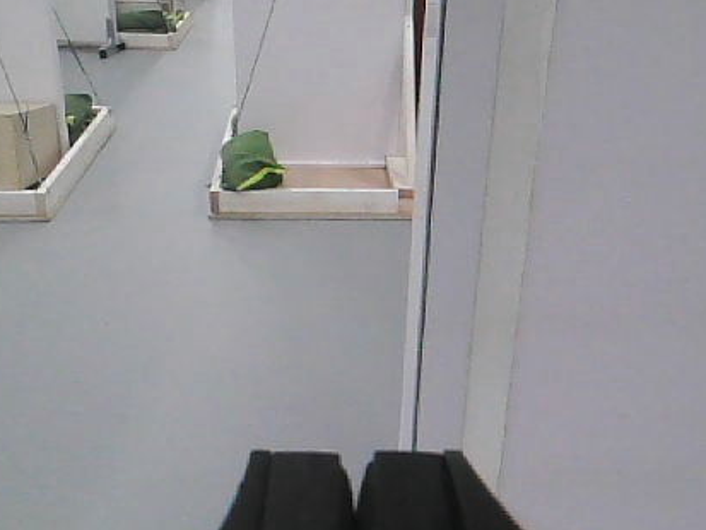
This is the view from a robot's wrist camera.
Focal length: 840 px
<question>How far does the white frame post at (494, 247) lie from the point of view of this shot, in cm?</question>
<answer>52.5</answer>
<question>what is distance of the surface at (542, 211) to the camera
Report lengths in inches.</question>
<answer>20.5</answer>
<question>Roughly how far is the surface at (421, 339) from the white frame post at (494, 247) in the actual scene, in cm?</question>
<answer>7.4</answer>
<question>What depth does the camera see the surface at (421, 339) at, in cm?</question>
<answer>53.8</answer>
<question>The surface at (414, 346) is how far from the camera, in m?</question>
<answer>0.546</answer>
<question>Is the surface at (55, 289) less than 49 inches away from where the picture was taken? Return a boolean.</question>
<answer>false</answer>
